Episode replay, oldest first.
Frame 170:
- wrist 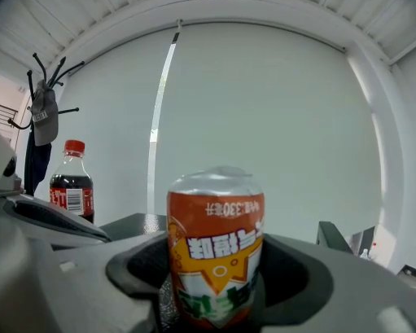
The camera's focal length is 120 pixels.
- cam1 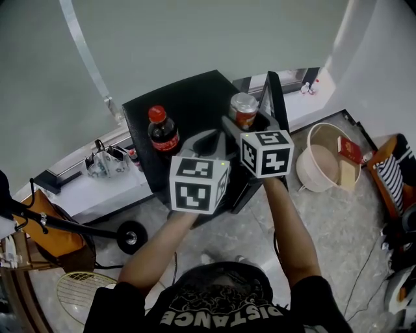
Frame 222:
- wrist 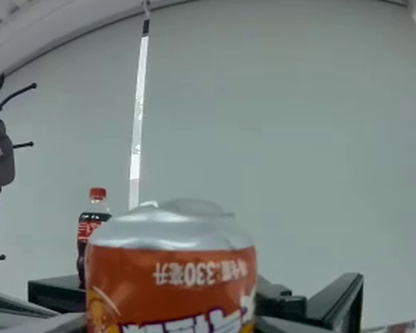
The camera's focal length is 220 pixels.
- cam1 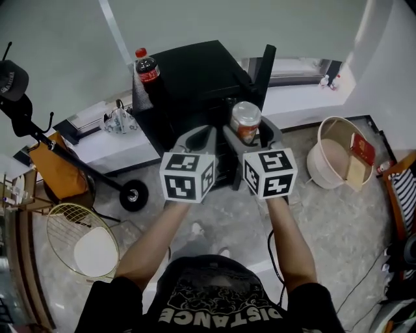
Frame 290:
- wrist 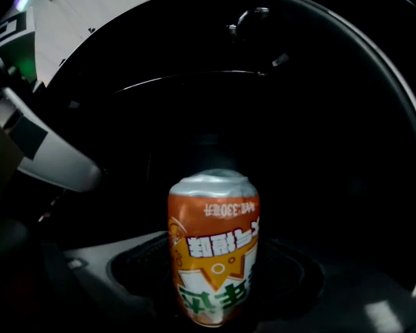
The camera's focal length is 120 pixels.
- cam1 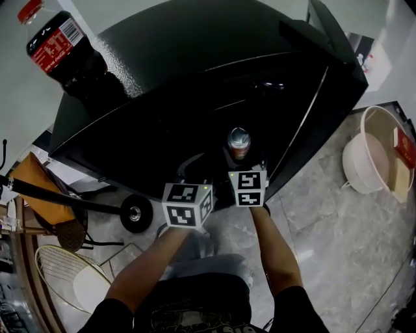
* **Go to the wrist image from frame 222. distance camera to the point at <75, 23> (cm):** 132.3
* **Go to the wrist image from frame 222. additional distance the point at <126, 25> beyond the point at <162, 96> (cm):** 26.3
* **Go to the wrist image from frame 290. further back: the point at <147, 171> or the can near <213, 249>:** point at <147, 171>
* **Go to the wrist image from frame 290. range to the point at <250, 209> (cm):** 5.9
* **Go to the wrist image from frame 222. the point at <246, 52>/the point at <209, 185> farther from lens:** point at <246, 52>
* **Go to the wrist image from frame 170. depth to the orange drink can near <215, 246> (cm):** 5.1
